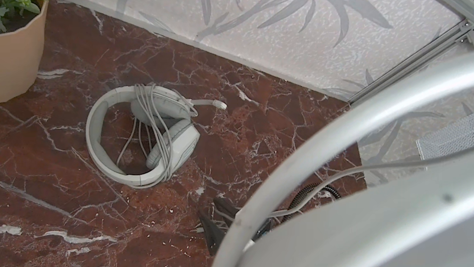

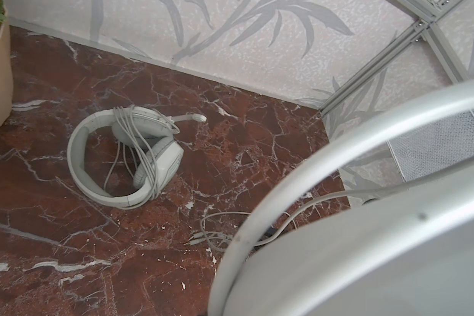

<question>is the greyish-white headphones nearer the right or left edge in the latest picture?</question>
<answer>Left</answer>
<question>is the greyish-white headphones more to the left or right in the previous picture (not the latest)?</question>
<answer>Left</answer>
